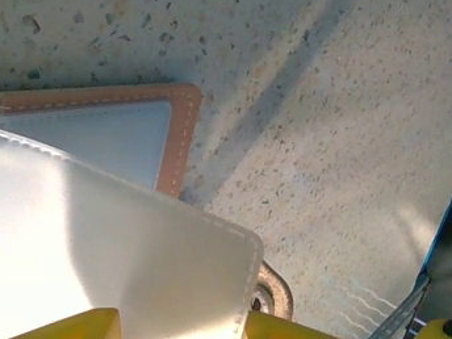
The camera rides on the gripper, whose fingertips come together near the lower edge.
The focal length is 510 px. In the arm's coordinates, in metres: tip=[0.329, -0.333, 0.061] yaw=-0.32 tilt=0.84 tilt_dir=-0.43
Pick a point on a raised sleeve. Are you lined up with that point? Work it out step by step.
Raised sleeve: at (78, 255)
Spot straight below the gripper: (176, 337)
Error right in the picture ≈ -0.005 m
Error up in the picture ≈ 0.009 m
Picture right, in the arm's axes = (cos(yaw), sin(yaw)) = (cos(-0.32), sin(-0.32)) = (0.949, -0.315)
Picture up, in the arm's axes = (-sin(yaw), cos(yaw)) = (0.315, 0.949)
Move = error right × picture right + error up × picture up = -0.005 × (0.949, -0.315) + 0.009 × (0.315, 0.949) = (-0.002, 0.010) m
Goal = tip + move = (0.329, -0.333) + (-0.002, 0.010) = (0.327, -0.323) m
Length of the move = √((-0.002)² + 0.010²) = 0.010 m
Lined up (within 0.02 m)? 0.010 < 0.02, so yes
